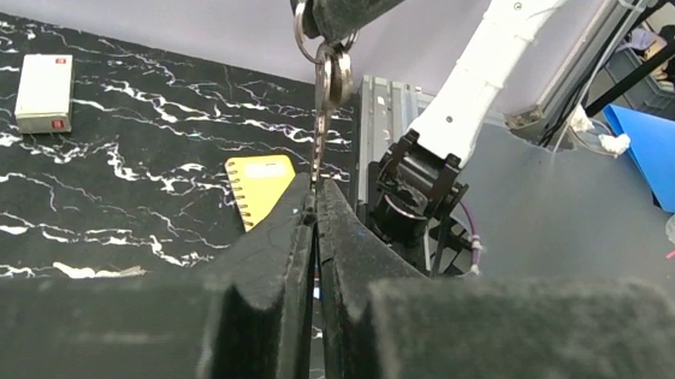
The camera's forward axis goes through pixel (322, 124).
<question>Tell me the x, y and z of the yellow spiral notepad as seen from the camera, in inches, with x right, y down, z forward.</question>
<answer>(-3.0, 2.4, 24.8)</answer>
